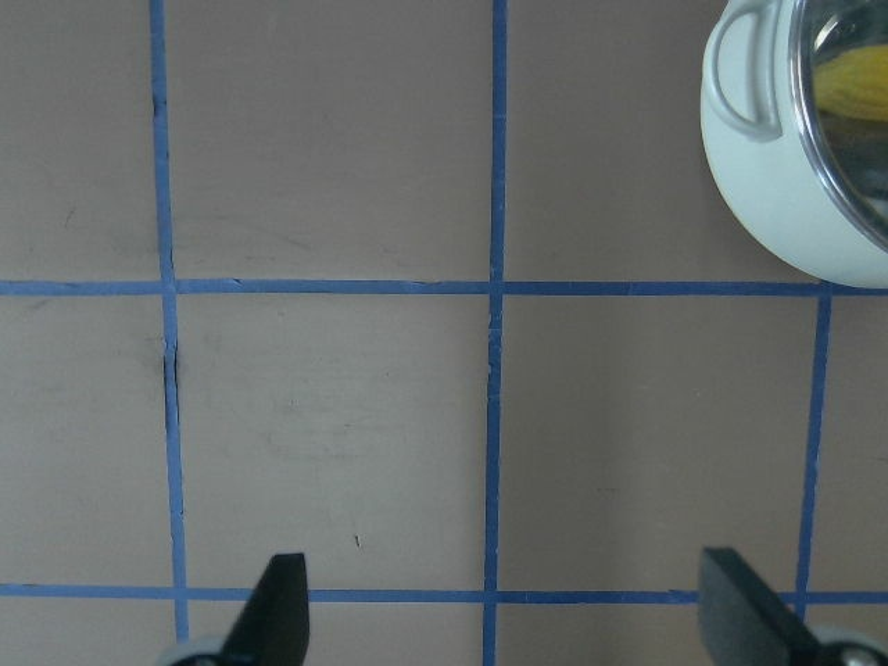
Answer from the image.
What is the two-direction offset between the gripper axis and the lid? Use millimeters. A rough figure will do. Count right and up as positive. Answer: [228, 217]
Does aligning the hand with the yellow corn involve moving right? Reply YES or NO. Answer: YES.
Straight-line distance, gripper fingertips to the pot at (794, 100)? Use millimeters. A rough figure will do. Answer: 284
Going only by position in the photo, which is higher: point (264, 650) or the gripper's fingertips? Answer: The gripper's fingertips.
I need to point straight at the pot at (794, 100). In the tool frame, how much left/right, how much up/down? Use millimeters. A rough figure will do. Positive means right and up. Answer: [160, 157]
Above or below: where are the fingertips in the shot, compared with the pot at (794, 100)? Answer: Below.
